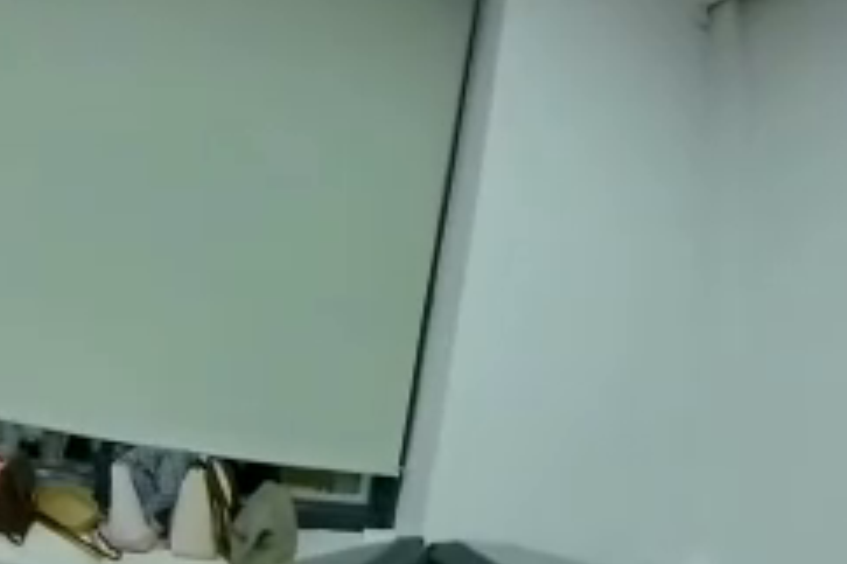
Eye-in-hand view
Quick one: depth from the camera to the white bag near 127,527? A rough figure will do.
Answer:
~1196mm
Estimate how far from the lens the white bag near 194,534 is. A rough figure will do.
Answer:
~1267mm
